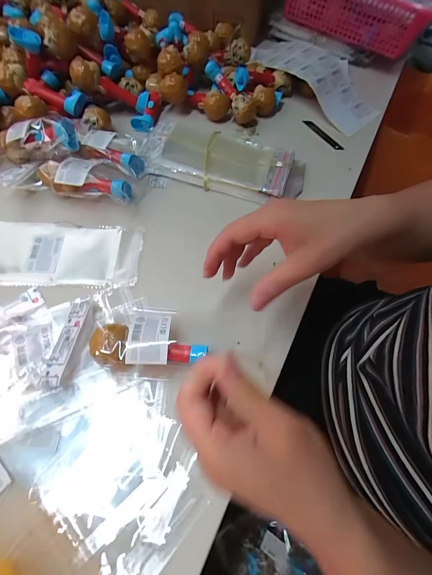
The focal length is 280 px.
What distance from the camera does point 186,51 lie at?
522mm

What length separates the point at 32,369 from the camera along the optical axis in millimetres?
297

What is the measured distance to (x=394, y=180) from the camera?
3.714ft

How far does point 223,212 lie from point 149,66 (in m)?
0.344

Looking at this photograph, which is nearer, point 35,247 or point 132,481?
point 132,481

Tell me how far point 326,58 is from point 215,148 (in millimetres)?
368

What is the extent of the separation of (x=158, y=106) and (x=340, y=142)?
0.347 meters

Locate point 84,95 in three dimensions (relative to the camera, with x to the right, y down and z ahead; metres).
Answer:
(-0.223, -0.327, 0.469)

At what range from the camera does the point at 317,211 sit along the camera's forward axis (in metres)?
0.219

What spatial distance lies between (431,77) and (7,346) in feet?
4.322

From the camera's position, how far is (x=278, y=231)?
0.746ft

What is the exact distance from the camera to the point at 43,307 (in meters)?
0.334

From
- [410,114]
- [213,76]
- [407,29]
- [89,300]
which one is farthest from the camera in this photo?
[410,114]

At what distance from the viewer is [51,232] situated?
0.388 meters

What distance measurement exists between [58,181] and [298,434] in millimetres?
408

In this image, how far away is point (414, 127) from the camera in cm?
100.1

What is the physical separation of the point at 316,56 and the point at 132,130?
1.378 ft

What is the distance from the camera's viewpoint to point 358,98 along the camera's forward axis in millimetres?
575

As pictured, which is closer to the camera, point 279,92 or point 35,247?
point 35,247

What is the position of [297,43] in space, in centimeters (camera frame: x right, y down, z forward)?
(18.1, -54.5, 61.5)

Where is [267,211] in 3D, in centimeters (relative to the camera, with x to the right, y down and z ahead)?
(4.3, -6.3, 22.8)

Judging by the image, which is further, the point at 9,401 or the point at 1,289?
the point at 1,289

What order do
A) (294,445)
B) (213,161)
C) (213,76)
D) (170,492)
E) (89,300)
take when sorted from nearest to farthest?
(294,445) < (170,492) < (89,300) < (213,161) < (213,76)
